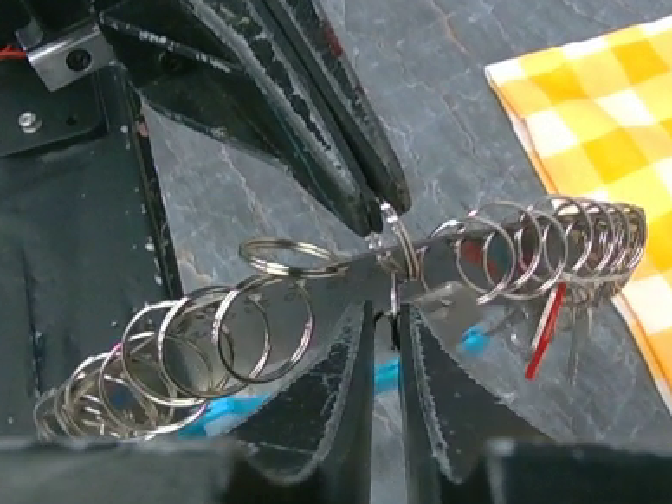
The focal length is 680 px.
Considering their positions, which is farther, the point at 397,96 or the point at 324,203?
the point at 397,96

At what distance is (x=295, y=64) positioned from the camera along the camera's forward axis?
0.401 feet

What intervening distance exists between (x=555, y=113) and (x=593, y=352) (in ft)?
0.414

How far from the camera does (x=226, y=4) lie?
0.120 meters

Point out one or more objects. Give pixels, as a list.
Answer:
- red-tagged key (544,328)
- keyring (281,317)

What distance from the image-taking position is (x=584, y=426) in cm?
28.2

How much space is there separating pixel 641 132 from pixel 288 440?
315mm

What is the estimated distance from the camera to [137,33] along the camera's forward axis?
0.150 m

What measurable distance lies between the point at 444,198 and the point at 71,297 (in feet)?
0.602

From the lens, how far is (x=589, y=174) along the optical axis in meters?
0.328

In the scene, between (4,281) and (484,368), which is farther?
(4,281)

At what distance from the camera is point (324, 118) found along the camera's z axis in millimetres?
124

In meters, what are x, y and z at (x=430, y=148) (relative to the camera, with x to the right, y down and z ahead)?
(0.050, -0.054, 0.351)

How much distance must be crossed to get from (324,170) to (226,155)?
0.795ft

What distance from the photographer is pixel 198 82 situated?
15.7cm

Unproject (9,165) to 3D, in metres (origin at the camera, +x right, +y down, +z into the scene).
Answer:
(-0.168, -0.045, 0.363)

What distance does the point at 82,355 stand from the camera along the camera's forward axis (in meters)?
0.314
